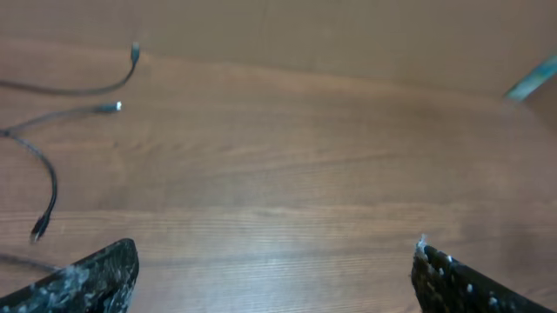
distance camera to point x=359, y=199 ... 49.7 centimetres
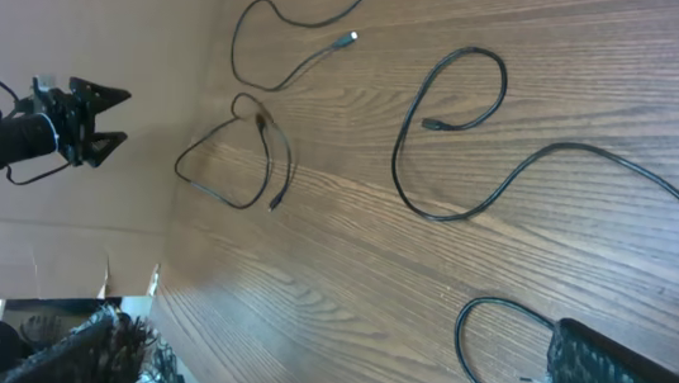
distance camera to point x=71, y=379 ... 7.1 centimetres
